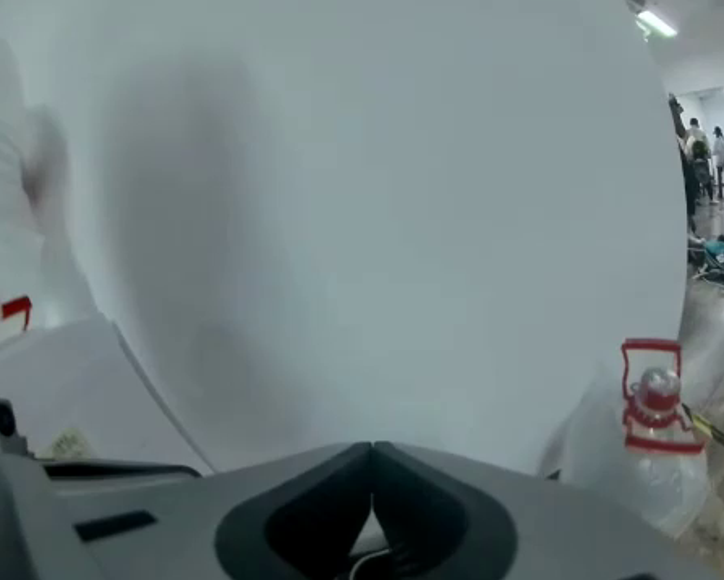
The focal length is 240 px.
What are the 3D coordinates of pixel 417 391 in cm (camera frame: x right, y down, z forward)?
(8.2, 14.8, 33.2)

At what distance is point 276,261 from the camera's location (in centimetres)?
28.1

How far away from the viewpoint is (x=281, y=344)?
0.299 m

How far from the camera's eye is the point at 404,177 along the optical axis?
27.8 cm

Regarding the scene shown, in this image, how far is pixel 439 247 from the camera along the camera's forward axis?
0.975 feet

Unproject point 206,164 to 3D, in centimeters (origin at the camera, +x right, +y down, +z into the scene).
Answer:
(-18.2, -15.2, 25.0)

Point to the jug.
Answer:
(648,430)

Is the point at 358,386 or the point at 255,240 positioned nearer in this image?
the point at 255,240

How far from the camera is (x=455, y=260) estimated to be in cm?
30.2

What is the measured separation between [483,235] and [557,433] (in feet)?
1.616

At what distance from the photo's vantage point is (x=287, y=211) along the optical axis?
27.2cm

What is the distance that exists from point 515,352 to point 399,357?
7.70 inches

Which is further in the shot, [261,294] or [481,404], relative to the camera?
[481,404]

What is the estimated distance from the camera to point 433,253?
0.977ft

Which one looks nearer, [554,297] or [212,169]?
[212,169]

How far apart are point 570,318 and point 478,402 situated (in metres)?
0.220

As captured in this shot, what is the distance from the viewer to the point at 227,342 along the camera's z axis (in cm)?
29.1

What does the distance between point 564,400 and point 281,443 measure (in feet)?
1.816
